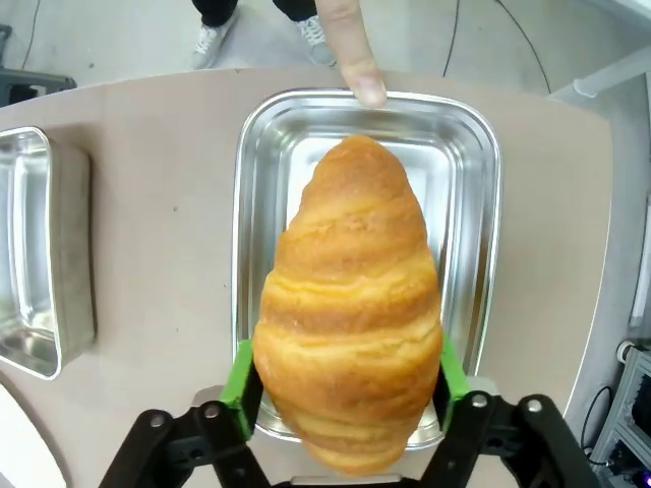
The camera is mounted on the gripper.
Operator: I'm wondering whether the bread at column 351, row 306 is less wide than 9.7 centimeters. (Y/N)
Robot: Y.
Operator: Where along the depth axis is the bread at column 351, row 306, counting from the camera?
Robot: It's roughly 10.4 centimeters from the lens.
